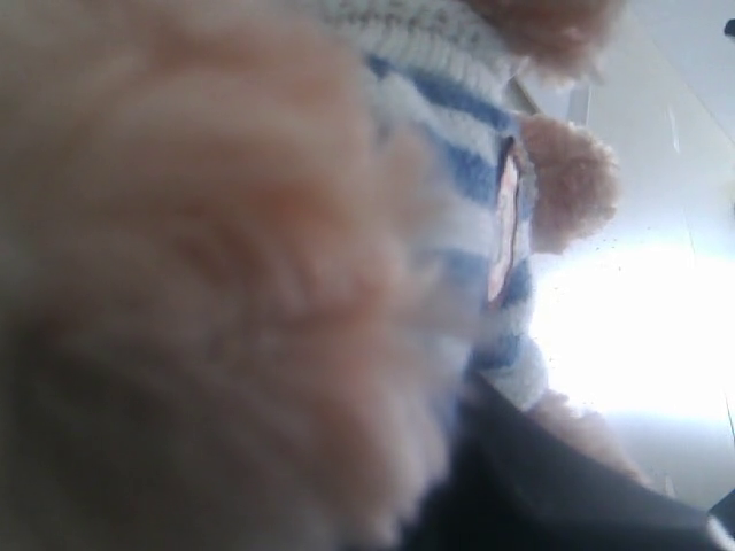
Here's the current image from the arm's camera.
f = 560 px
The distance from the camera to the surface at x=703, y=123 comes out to 1202mm.
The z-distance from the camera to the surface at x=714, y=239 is 1005mm.
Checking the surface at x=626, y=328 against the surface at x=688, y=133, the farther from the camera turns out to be the surface at x=688, y=133.
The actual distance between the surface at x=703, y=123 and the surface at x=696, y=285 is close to 539mm.
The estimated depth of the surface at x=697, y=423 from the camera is 677mm.
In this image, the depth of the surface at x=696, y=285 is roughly 831mm.
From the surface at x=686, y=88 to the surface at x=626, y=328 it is 797mm.
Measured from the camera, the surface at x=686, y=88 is 1152mm away.
